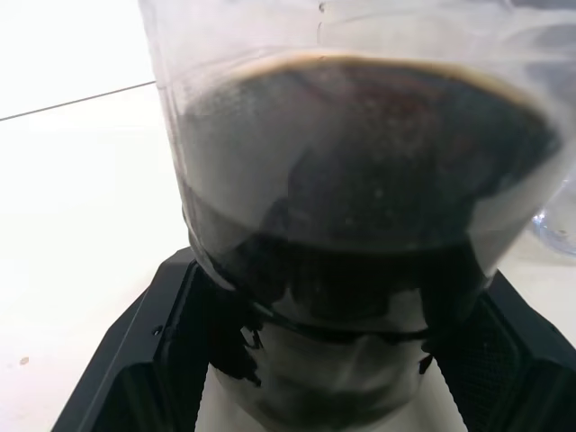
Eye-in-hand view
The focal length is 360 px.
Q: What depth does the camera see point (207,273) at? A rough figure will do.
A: 7 centimetres
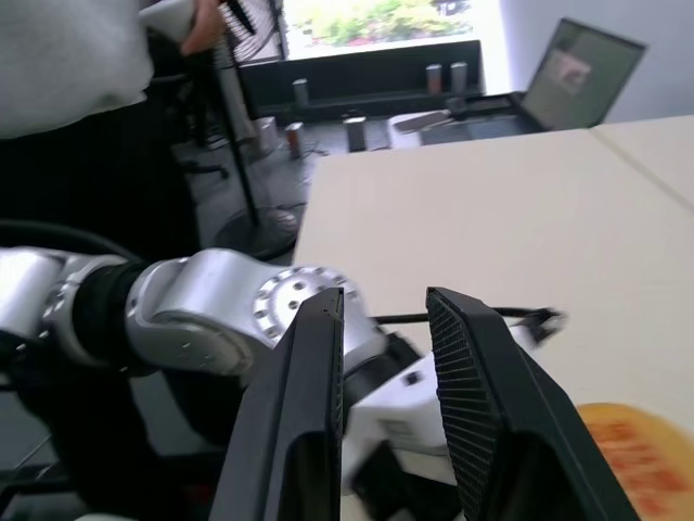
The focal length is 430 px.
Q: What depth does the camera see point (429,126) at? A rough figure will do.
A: 92 centimetres
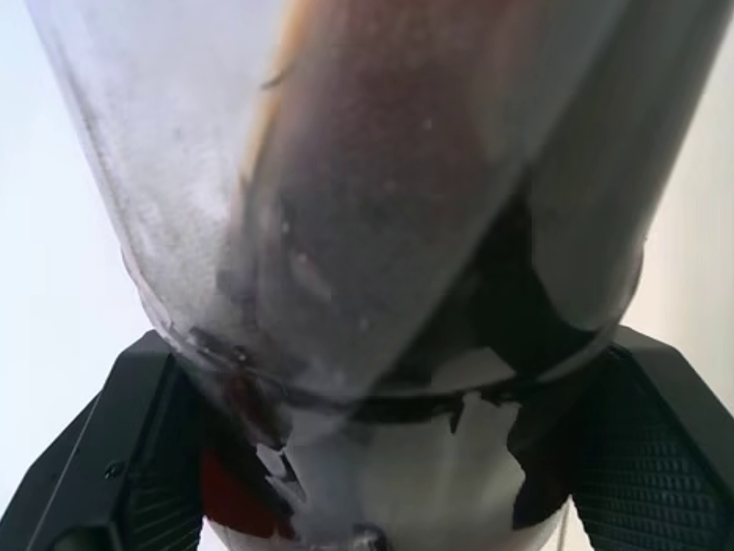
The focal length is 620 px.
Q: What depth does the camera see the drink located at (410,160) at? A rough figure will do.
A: 6 centimetres
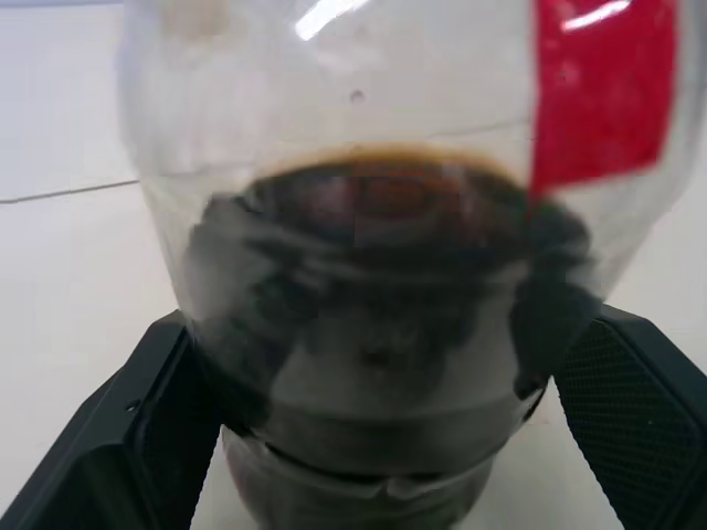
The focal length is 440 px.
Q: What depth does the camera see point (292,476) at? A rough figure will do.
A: 7 centimetres
